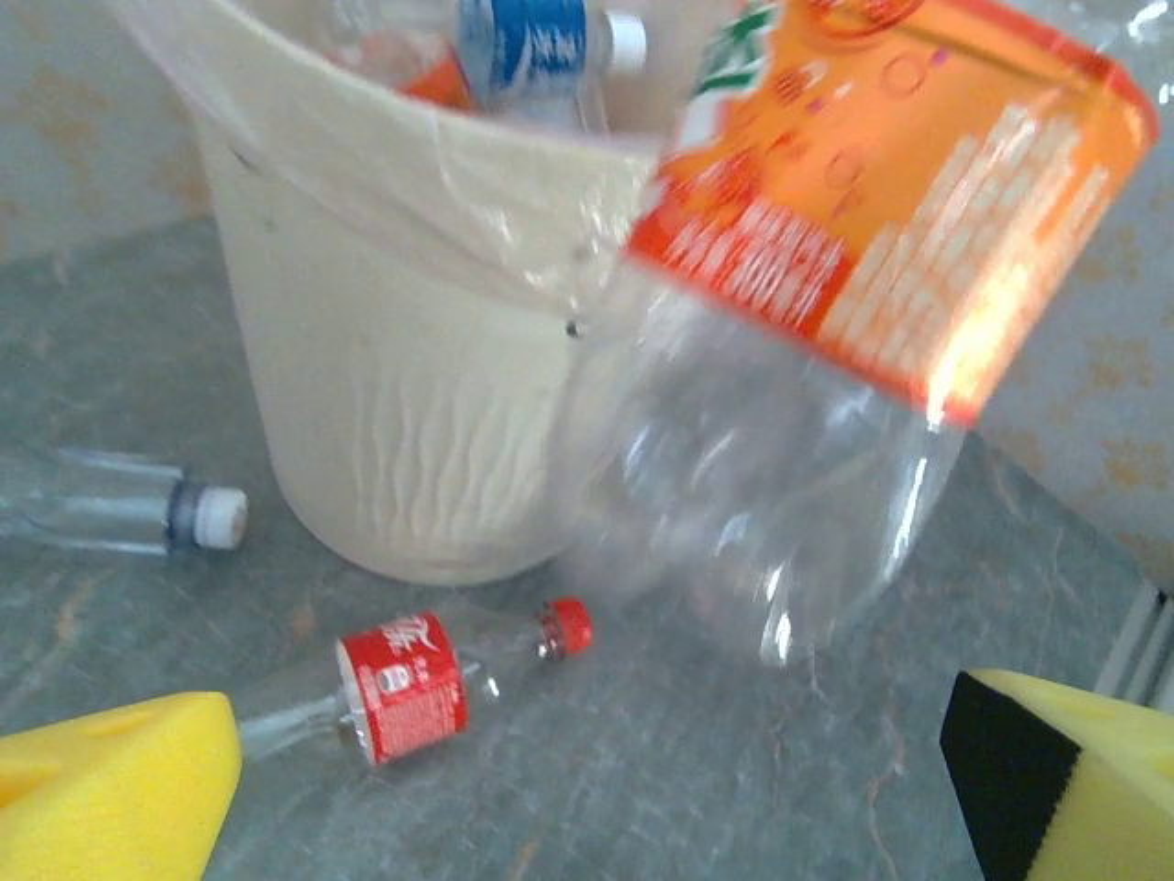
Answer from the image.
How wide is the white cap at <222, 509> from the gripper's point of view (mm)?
Somewhere near 25 millimeters.
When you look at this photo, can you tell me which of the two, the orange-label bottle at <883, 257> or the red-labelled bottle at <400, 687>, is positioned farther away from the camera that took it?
Farther: the red-labelled bottle
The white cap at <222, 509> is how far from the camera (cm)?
Roughly 37.6 centimeters.
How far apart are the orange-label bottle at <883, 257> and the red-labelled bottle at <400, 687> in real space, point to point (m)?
The distance is about 0.302 meters.
